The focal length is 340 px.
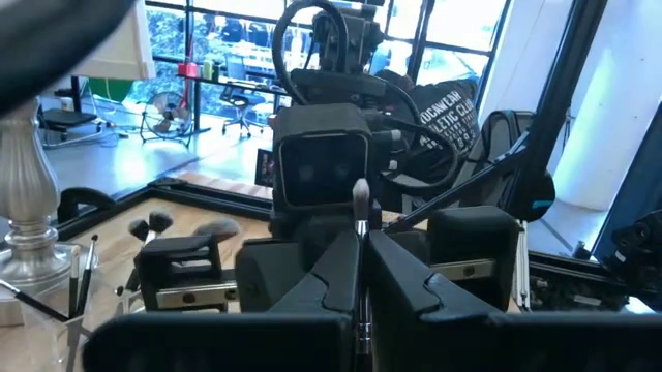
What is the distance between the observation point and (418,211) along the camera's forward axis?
0.64 meters

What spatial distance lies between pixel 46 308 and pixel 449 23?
166.58 inches

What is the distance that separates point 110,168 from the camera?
3.02 metres

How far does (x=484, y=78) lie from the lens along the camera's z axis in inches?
151.78

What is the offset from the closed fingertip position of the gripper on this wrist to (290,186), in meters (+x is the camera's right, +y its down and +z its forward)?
(-0.033, -0.021, 0.065)

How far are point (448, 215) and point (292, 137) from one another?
87 mm

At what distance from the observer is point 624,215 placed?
2.55m

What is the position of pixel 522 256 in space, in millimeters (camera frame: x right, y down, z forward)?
(330, 117, 579)

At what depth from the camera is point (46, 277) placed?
38.8 cm

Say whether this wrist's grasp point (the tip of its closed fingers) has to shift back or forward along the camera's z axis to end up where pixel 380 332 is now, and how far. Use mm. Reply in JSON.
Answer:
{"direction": "back", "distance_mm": 23}

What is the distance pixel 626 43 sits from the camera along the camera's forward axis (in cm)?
326.7

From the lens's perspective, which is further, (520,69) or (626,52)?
(520,69)

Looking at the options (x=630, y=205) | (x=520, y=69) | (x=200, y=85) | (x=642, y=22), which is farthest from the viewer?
(x=200, y=85)

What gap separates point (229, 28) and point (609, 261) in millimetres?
4532

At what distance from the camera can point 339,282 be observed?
0.230ft

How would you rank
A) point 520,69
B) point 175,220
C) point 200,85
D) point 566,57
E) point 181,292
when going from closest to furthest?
point 181,292 → point 566,57 → point 175,220 → point 520,69 → point 200,85

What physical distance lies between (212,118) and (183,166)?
1428mm

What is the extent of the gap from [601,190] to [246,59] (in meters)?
4.35

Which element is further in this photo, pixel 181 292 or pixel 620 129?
pixel 620 129

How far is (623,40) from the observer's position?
3285 millimetres

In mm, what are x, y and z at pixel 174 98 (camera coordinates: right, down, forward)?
(-2041, -1166, 4274)

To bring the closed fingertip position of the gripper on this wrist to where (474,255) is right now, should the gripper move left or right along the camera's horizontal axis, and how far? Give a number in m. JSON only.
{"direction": "right", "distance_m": 0.062}

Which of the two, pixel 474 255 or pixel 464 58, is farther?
pixel 464 58

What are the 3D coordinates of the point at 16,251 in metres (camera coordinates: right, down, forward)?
(-0.366, 0.072, 0.382)

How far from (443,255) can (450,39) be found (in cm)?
418.7

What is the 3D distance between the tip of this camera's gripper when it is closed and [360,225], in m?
0.007

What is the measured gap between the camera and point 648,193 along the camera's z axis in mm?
2406
